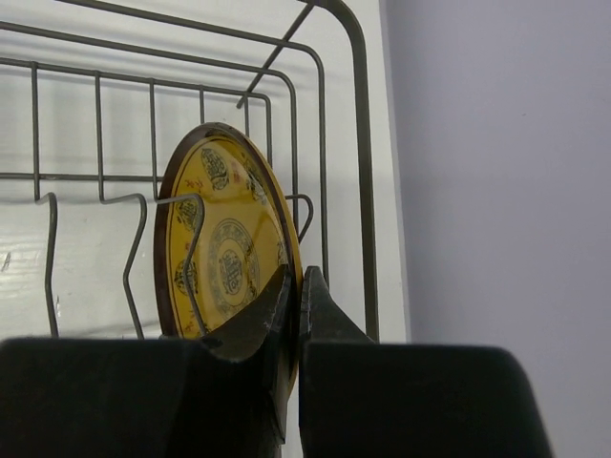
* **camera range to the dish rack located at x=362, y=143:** 33.5 centimeters
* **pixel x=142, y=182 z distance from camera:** 25.0 centimeters
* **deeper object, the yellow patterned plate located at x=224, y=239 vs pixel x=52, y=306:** Pixel x=52, y=306
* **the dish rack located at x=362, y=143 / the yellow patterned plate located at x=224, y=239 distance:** 19.0 centimeters
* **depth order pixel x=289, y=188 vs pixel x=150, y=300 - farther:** Pixel x=289, y=188
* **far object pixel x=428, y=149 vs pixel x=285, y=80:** Pixel x=428, y=149
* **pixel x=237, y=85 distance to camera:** 28.2 centimeters
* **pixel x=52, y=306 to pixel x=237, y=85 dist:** 19.4 centimeters
